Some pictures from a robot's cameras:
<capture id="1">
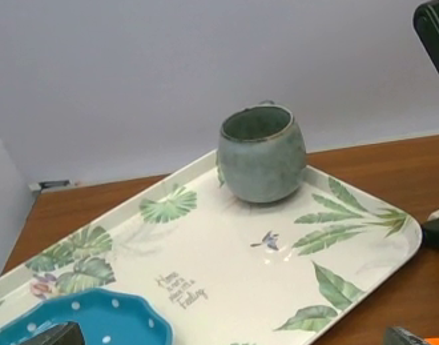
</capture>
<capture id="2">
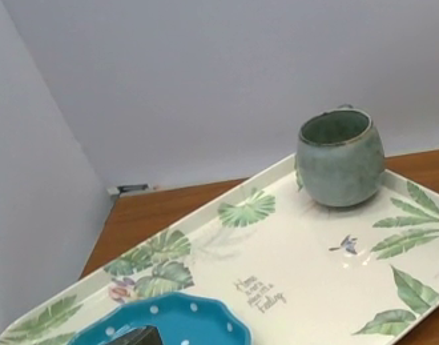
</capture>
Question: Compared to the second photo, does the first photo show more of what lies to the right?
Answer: yes

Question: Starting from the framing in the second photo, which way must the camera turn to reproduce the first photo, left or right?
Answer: right

